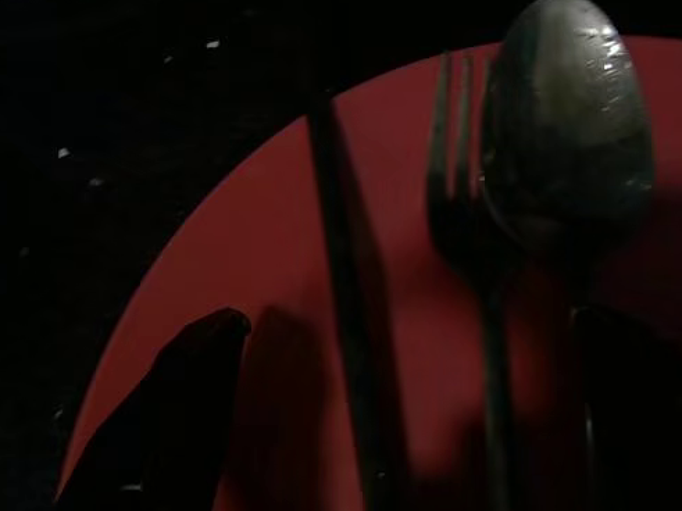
Query: Locate a fork and estimate the distance from the camera (cm).
Result: (461, 235), 10.6 centimeters
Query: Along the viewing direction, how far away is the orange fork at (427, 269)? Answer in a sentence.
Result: I don't see any orange fork in this image.
Query: At what distance from the camera does the surface at (535, 395) appear? Answer in a sentence.
Result: The camera sees the surface at (535, 395) at a depth of 9.8 centimeters.
